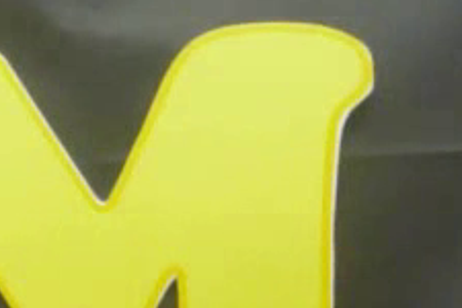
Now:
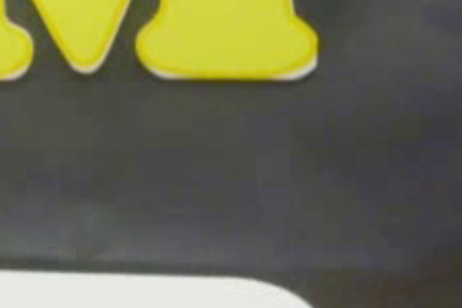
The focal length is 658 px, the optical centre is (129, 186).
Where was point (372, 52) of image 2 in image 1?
out of view
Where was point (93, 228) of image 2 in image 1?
out of view
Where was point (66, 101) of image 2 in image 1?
out of view
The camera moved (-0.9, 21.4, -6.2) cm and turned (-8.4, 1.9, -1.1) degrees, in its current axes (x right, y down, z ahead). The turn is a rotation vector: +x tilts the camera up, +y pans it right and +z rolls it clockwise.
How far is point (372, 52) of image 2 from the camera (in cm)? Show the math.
In image 1: out of view, so can't triangulate
Depth ≈ 48.5 cm
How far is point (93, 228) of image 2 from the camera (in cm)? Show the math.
In image 1: out of view, so can't triangulate
Depth ≈ 55.9 cm
